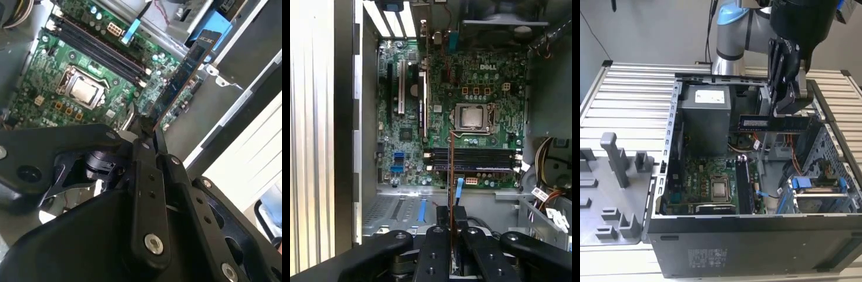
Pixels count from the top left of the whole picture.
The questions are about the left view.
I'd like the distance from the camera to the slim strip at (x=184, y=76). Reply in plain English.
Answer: Around 143 millimeters.
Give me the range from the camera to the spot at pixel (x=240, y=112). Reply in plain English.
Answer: Estimated at 237 millimeters.
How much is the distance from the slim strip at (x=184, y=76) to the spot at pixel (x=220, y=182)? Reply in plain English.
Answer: That's roughly 410 millimeters.
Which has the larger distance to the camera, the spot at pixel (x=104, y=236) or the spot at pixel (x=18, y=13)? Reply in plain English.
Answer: The spot at pixel (x=18, y=13) is deeper.
